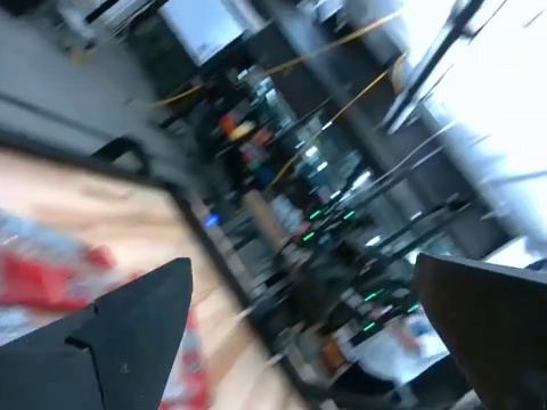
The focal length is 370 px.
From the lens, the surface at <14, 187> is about 42 cm away.
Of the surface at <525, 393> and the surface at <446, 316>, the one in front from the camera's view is the surface at <525, 393>.
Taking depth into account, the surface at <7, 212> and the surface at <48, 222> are 6 cm apart.
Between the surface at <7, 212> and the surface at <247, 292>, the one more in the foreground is the surface at <7, 212>.
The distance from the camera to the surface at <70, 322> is 6 cm.
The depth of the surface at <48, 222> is 44 cm.
